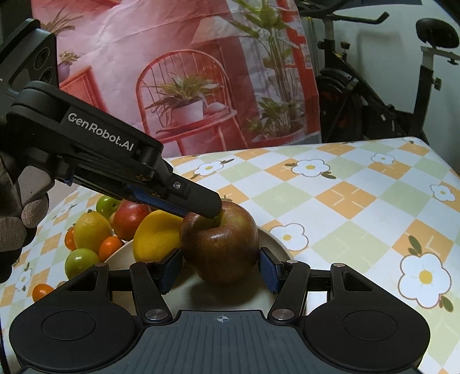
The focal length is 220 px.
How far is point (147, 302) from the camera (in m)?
0.062
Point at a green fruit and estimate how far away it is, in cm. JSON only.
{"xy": [80, 259], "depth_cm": 19.1}
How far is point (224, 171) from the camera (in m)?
0.357
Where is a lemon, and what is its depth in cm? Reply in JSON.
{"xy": [157, 234], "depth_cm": 17.4}
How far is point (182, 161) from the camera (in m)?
0.462
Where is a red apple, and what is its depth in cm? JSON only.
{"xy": [221, 247], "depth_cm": 12.6}
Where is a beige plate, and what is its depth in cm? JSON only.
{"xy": [190, 292], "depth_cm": 16.9}
